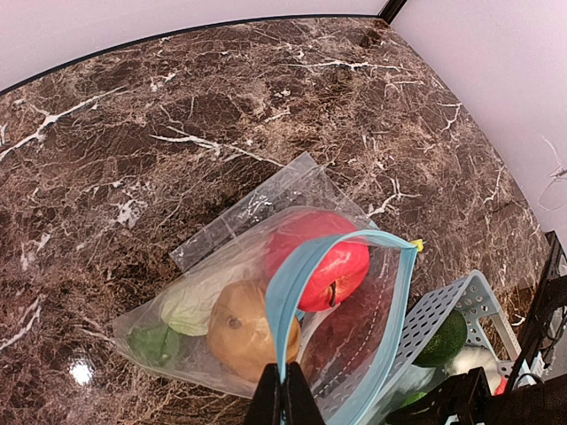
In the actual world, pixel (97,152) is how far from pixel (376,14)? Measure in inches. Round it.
30 in

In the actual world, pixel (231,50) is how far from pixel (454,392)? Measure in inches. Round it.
19 in

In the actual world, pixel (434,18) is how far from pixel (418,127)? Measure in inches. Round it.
16 in

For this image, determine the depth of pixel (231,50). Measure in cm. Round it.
40 cm

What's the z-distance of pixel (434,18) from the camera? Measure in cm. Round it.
58 cm

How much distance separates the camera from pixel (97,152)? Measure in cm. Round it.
28 cm

